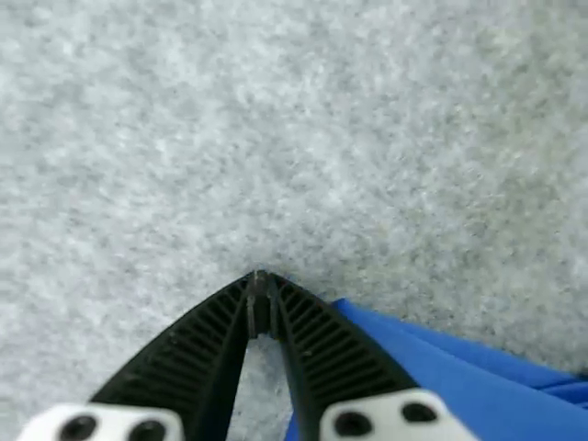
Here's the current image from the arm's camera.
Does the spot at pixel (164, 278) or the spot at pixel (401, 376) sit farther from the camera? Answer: The spot at pixel (164, 278).
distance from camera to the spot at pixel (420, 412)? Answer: 0.077 m.
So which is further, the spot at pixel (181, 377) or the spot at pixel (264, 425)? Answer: The spot at pixel (264, 425).
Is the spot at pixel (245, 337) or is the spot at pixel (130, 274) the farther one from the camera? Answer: The spot at pixel (130, 274).
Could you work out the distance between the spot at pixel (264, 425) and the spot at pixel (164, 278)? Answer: 0.066 m.
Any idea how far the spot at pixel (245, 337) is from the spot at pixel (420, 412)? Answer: 0.052 m.
